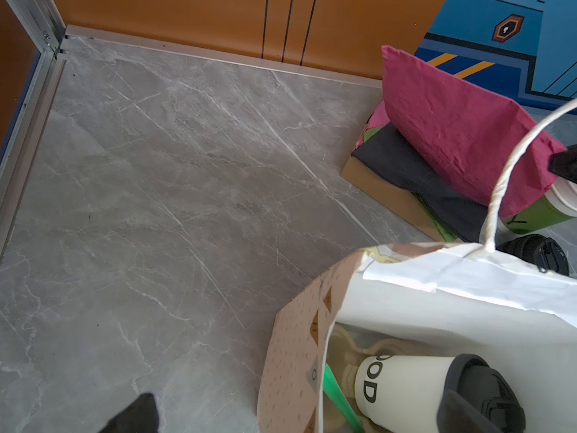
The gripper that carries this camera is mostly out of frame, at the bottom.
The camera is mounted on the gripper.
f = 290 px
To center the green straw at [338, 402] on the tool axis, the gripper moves 4 centimeters to the right and 18 centimeters down.
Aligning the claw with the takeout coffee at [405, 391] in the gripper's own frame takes 10 centimeters to the right and 14 centimeters down.
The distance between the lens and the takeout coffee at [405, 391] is 26 centimeters.
